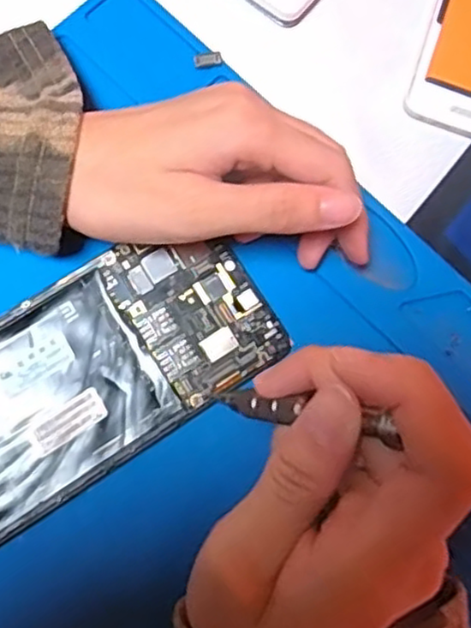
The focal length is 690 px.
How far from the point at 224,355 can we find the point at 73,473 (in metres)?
0.073

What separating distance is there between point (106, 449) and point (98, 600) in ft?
0.176

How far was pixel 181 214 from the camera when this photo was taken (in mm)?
234

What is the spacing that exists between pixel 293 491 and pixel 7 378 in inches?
5.13

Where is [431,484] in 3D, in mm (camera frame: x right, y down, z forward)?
(43, 37, 163)

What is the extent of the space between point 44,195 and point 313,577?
0.148 metres

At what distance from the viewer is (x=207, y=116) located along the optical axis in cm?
23.3

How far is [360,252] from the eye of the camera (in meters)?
0.268

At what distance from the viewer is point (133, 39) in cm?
29.7

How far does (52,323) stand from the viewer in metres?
0.271

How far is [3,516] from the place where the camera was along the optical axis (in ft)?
0.855

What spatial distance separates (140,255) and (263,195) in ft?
0.214

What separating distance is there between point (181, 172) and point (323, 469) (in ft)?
0.355

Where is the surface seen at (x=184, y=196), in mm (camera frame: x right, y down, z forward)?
(-18, -41, 233)

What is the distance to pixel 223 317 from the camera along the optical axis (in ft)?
0.903

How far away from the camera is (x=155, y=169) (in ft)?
0.766

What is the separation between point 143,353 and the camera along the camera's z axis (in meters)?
0.272

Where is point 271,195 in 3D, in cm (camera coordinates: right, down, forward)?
(1.2, -4.1, 23.3)
